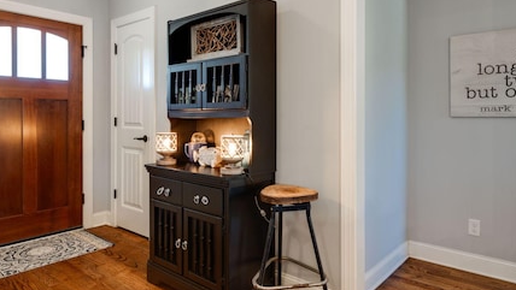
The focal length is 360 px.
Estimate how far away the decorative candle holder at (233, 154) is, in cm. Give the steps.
Opposite edges: (233, 134), (233, 173)
Real size ≈ 24.7 cm
Size in the image = 173 − 134 = 39 px
Depth = focal length × real size / size in the image = 360 × 24.7 / 39 = 228.0 cm
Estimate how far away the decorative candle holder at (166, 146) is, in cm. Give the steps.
Opposite edges: (166, 132), (166, 165)
Real size ≈ 24.7 cm
Size in the image = 165 − 132 = 33 px
Depth = focal length × real size / size in the image = 360 × 24.7 / 33 = 269.5 cm
